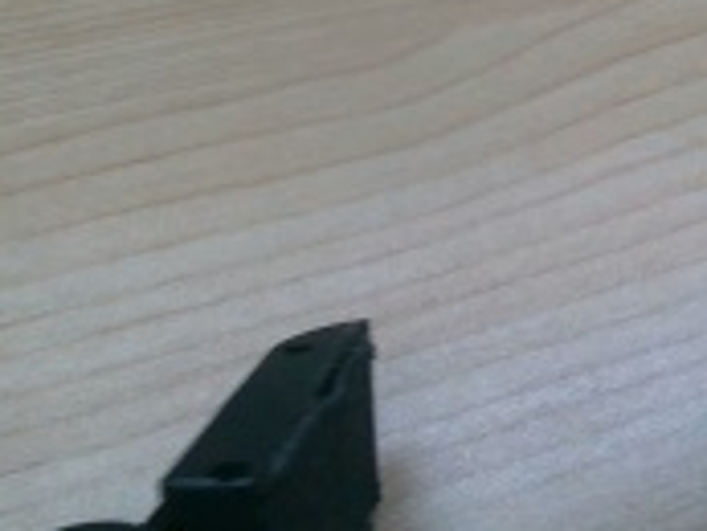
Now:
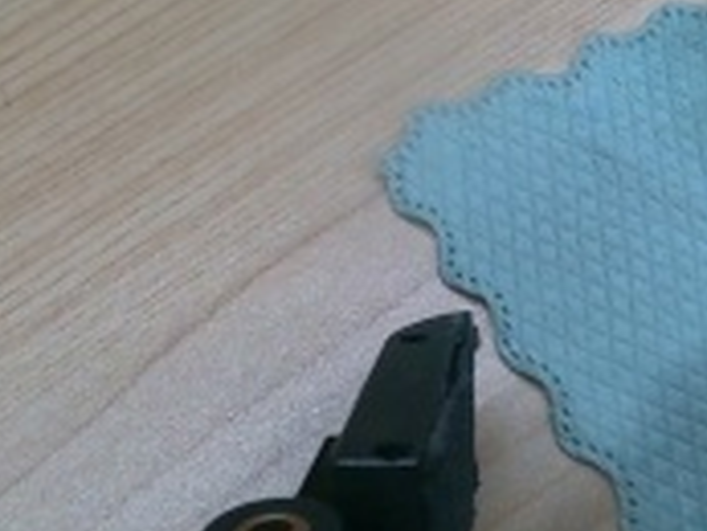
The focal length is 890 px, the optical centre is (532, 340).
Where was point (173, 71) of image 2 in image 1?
out of view
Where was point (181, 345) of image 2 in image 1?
out of view
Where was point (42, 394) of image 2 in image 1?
out of view
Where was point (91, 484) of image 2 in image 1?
out of view
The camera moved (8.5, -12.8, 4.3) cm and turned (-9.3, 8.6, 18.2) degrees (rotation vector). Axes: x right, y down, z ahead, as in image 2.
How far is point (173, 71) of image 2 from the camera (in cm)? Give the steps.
Same point in image 1: out of view, so can't triangulate
Estimated depth ≈ 13.3 cm
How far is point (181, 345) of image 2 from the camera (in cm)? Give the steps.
Same point in image 1: out of view, so can't triangulate
Estimated depth ≈ 11.7 cm
